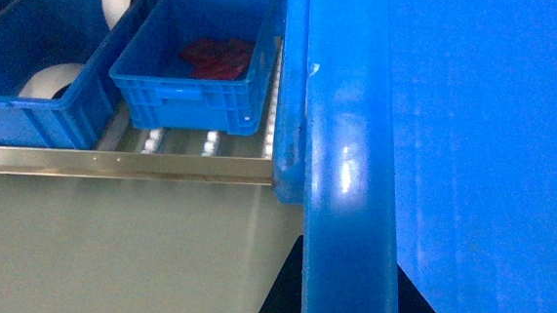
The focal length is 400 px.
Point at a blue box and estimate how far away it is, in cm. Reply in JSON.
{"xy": [163, 98], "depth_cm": 90.5}
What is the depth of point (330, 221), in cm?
6.8
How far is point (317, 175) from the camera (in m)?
0.070
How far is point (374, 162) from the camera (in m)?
0.071
